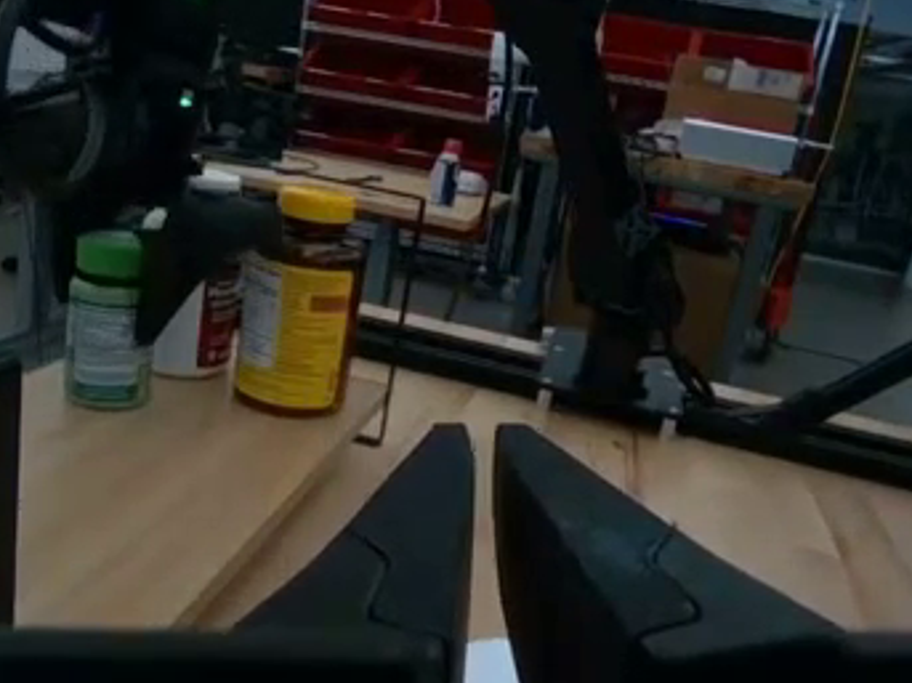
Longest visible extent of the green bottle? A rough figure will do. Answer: About 4 in.
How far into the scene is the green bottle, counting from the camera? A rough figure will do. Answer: About 19 in.
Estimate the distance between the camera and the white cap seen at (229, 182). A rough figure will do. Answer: About 20 in.
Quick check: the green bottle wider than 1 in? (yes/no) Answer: Yes.
